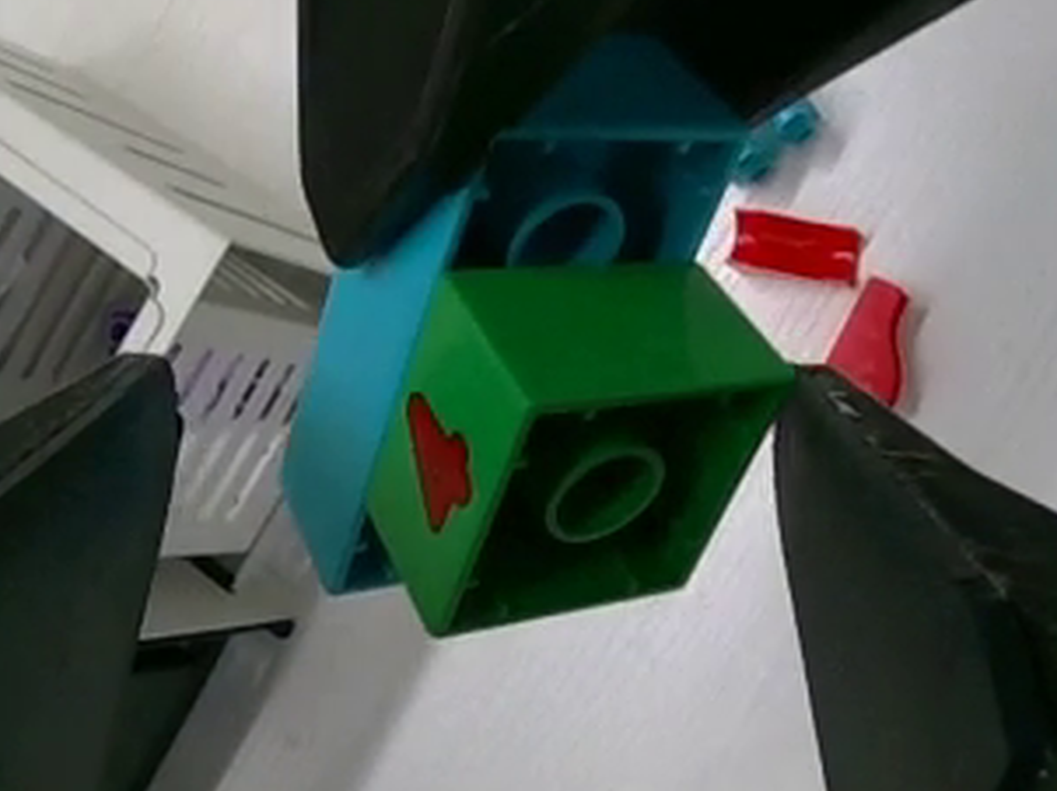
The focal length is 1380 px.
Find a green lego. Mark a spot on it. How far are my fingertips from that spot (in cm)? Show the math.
Where the fingertips would meet: pixel (466, 392), depth ≈ 14.9 cm
Green lego: pixel (586, 414), depth ≈ 13.1 cm
Ahead = object depth − fingertip depth = 13.1 − 14.9 = -1.8 cm
Right of the fingertips ≈ 1.2 cm
Down from the fingertips ≈ 0.0 cm
Distance = √(ahead² + right² + down²) = √((-1.8)² + 1.2² + 0.0²) = 2.2 cm
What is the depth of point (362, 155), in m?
0.128
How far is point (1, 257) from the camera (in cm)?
36.9
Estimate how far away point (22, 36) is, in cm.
50.7
